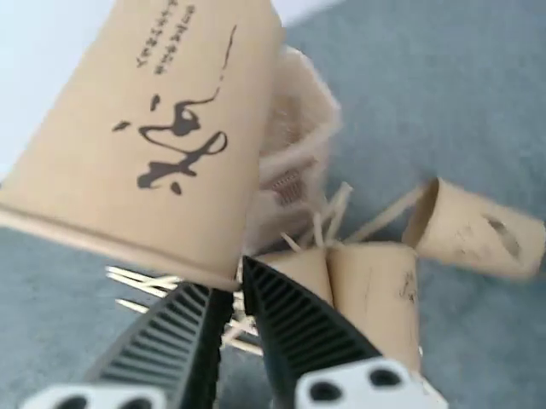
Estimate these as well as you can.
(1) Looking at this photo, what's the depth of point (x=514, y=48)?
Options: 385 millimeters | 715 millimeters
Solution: 385 millimeters
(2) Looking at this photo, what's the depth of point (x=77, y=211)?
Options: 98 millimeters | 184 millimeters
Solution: 98 millimeters
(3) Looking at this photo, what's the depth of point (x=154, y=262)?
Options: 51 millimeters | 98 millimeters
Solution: 98 millimeters
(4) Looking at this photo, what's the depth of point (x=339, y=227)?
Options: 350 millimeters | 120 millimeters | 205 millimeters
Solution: 350 millimeters
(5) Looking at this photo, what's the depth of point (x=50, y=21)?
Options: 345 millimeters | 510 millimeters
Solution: 345 millimeters
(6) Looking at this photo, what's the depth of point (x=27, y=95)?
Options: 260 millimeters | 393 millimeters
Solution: 393 millimeters
